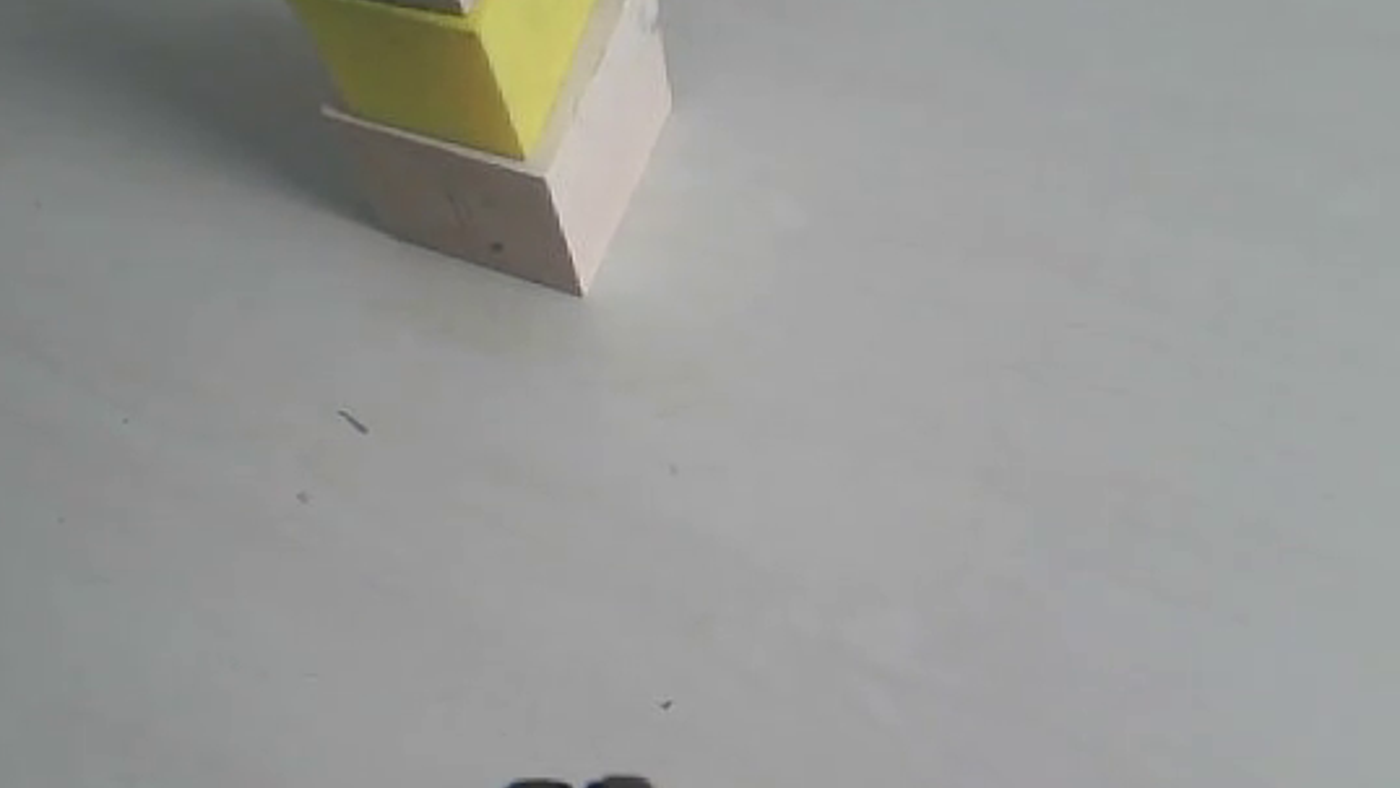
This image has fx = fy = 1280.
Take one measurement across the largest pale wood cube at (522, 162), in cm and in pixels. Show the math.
True span ≈ 10.9 cm
Endpoints: (395, 234), (668, 82)
Span in pixels = sqrt((668 - 395)^2 + (234 - 82)^2) = 312 px
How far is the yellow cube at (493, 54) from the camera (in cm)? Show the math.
True span ≈ 7.2 cm
Endpoints: (335, 80), (580, 41)
Span in pixels = sqrt((580 - 335)^2 + (80 - 41)^2) = 248 px
Depth = focal length * true span / span in pixels = 1280 * 7.2 / 248 = 37.2 cm
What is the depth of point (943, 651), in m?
0.40
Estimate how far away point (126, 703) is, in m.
0.44
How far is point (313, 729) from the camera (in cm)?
42.5
